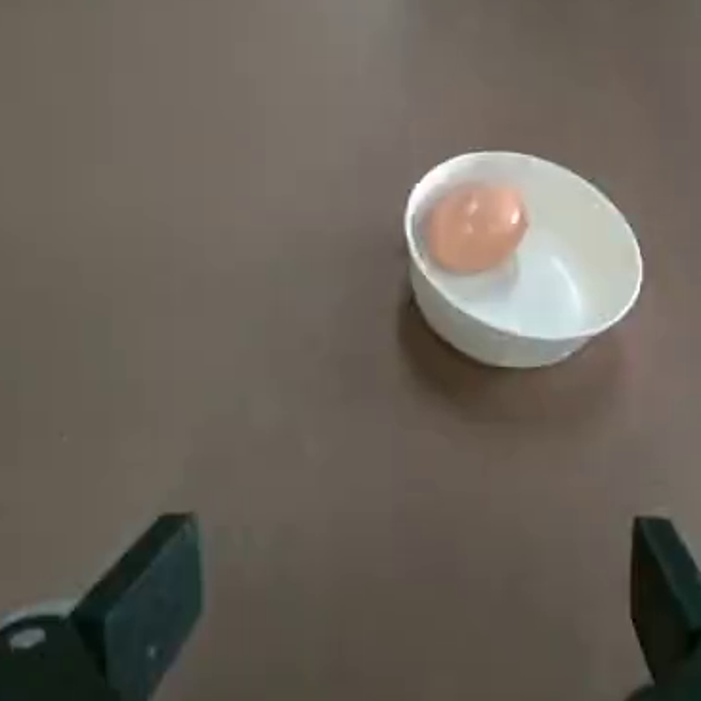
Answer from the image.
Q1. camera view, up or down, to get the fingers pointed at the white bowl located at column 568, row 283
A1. Up

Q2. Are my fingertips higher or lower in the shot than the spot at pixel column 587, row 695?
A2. Higher

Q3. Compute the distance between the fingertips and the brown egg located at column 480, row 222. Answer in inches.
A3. 9.2 inches

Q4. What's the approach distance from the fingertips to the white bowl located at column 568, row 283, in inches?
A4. 9.8 inches

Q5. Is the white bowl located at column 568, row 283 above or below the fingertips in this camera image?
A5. Above

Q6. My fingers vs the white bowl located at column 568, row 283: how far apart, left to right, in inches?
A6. Right 2.5 inches

